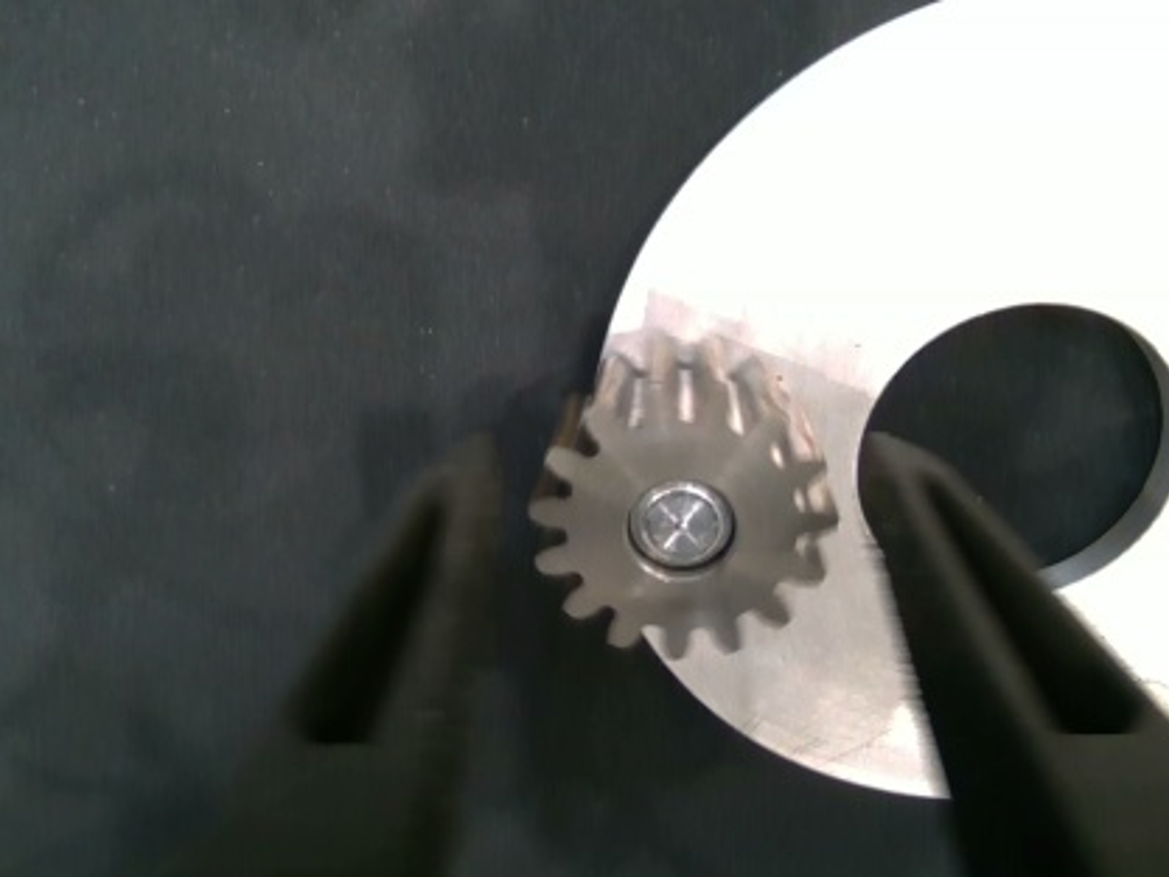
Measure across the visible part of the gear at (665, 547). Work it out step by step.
Actual size ≈ 4.1 cm
Edge pixels: (611, 639), (766, 379)
Size in pixels = √((766 - 611)² + (639 - 379)²) = 303 px
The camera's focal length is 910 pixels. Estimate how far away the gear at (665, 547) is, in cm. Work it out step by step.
Depth = focal length · actual size / size in pixels = 910 · 4.1 / 303 = 12.3 cm
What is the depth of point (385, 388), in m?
0.160
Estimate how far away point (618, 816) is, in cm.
19.3
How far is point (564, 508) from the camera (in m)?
0.120
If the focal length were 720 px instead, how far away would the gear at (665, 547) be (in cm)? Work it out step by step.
Depth = focal length · actual size / size in pixels = 720 · 4.1 / 303 = 9.7 cm
